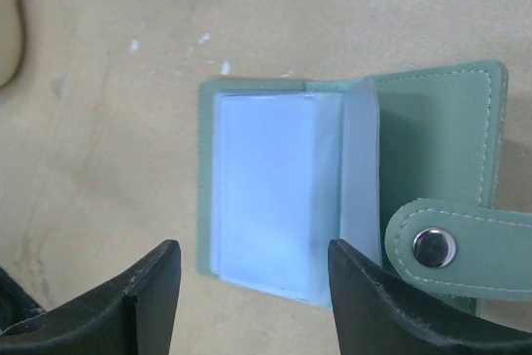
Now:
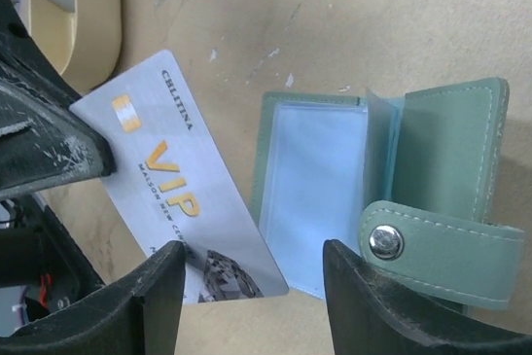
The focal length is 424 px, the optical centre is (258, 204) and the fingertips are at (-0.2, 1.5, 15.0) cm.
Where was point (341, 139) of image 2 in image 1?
[303, 128]
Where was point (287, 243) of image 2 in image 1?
[243, 242]
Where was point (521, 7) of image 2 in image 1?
out of view
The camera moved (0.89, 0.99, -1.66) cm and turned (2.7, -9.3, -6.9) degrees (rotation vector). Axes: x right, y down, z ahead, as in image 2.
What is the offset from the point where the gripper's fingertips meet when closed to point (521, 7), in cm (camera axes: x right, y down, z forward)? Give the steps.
Same point in image 1: out of view, so can't triangulate
Estimated depth ≈ 15.8 cm
Right of the camera ≈ 10.0 cm
Down from the camera ≈ -7.5 cm
Offset = (right, down, depth) - fingertips = (10.0, -7.5, 15.8) - (-0.2, 1.5, 15.0) = (10.2, -9.0, 0.8) cm
Between the fingers? no
